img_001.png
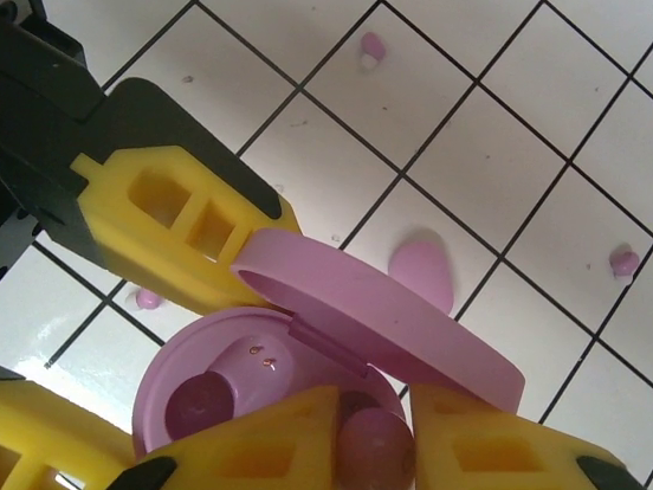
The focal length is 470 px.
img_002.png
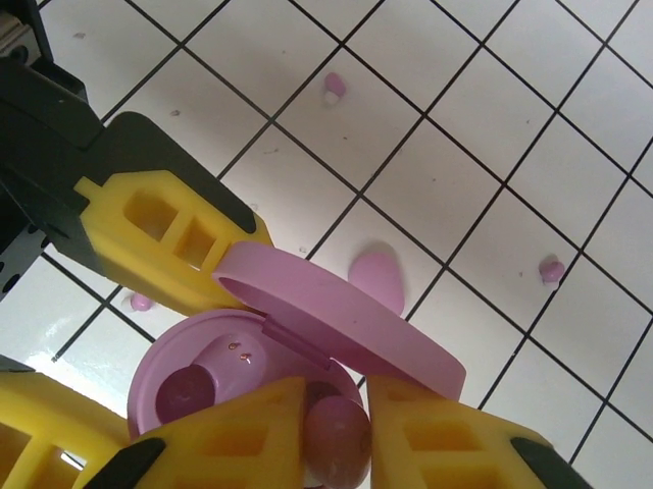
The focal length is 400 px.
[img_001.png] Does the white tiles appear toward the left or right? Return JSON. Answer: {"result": "right"}
